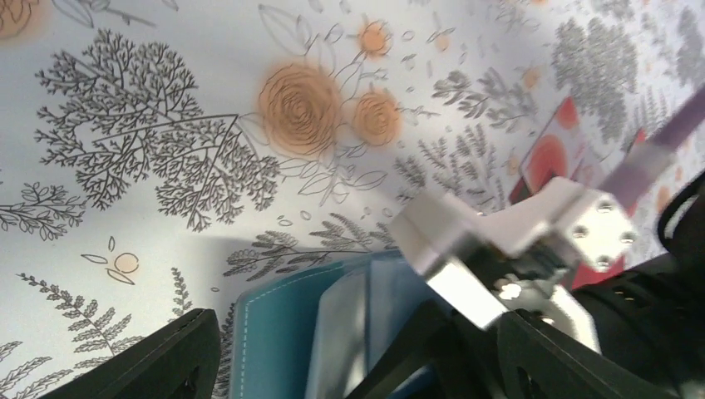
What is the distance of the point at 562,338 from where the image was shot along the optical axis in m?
0.072

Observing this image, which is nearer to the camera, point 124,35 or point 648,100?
point 124,35

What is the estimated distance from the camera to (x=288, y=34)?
15.3 cm

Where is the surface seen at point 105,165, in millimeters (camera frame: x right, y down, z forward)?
(-85, -11, 121)

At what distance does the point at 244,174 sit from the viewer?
14.8 cm

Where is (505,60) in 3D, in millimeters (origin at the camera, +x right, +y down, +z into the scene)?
(99, -91, 235)

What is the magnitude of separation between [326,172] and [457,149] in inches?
3.58

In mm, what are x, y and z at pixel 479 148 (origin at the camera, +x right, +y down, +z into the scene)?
(79, -32, 227)

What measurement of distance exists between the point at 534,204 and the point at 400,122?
0.099 meters

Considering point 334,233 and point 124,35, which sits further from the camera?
point 334,233

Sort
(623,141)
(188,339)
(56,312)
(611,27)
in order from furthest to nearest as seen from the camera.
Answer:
(623,141) → (611,27) → (56,312) → (188,339)

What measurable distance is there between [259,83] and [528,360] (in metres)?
0.133

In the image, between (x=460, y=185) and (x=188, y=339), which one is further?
(x=460, y=185)

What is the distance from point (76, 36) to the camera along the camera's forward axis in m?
0.114

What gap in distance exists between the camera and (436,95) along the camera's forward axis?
0.669ft

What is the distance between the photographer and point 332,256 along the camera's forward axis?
0.571ft

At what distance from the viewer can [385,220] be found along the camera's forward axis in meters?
0.190

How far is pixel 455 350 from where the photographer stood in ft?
0.499

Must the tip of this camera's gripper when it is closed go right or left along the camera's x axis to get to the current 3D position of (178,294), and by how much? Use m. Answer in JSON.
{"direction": "left", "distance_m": 0.069}

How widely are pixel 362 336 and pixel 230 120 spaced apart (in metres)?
0.119

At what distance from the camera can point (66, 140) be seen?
0.115 metres

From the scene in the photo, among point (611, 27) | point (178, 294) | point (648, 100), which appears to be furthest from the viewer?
point (648, 100)

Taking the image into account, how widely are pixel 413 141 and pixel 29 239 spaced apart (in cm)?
16.5

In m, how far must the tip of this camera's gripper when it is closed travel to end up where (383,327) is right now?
0.092

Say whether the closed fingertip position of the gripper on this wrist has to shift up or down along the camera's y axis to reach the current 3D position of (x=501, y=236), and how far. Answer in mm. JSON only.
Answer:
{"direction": "up", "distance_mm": 23}

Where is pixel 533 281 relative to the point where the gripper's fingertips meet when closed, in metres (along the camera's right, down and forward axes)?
(0.053, -0.009, 0.015)

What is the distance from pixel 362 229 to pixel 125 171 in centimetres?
10.5
